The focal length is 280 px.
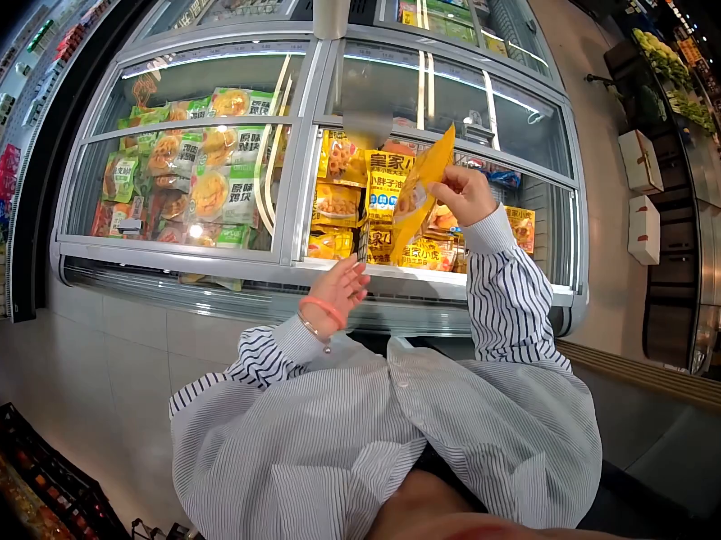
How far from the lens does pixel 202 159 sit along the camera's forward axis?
691mm

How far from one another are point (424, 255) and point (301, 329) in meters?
0.584

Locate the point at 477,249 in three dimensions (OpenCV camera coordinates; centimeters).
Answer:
(15.4, -2.7, 34.2)

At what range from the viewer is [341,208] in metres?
0.967

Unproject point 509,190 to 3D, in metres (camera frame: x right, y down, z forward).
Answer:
(0.664, -0.353, 1.073)

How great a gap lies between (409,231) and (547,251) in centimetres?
81.0

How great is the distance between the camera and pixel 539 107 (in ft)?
2.149

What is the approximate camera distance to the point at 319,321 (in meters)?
0.354

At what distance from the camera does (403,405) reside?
0.243 m

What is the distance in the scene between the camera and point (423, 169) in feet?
1.158

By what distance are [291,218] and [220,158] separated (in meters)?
0.375

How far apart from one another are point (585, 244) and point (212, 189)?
1.085m

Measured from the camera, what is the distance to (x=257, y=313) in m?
0.721

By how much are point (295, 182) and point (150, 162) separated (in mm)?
607

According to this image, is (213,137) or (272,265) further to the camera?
(213,137)

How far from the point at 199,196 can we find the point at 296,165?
354mm

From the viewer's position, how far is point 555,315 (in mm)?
801

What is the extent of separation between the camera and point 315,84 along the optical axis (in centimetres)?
53.4

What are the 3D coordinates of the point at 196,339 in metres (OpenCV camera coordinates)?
(-0.916, 0.387, 1.321)

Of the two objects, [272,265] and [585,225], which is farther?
[585,225]
